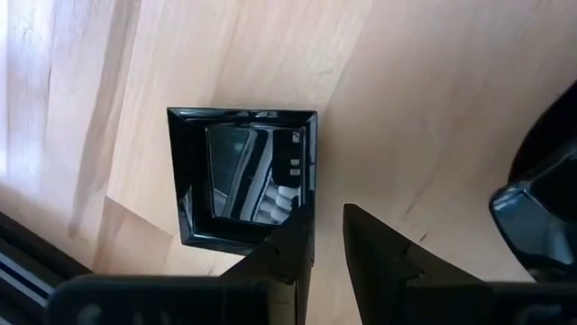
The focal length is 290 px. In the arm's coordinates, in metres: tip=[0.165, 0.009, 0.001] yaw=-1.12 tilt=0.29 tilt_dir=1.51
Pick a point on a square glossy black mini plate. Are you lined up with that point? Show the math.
Square glossy black mini plate: pixel (241, 176)
Where the gripper would land: (325, 200)
Offset right in the image ≈ -0.036 m
Offset up in the image ≈ 0.011 m
Image right, in the arm's axes = (cos(yaw), sin(yaw)) = (cos(-1.12), sin(-1.12)) = (0.436, -0.900)
Image up, in the arm's axes = (-sin(yaw), cos(yaw)) = (0.900, 0.436)
Move = offset right × image right + offset up × image up = -0.036 × (0.436, -0.900) + 0.011 × (0.900, 0.436) = (-0.006, 0.037) m
New position = tip + move = (0.165, 0.009) + (-0.006, 0.037) = (0.159, 0.046) m
Length of the move = √((-0.006)² + 0.037²) = 0.037 m
Lined up (within 0.02 m)? 0.037 ≥ 0.02, so no
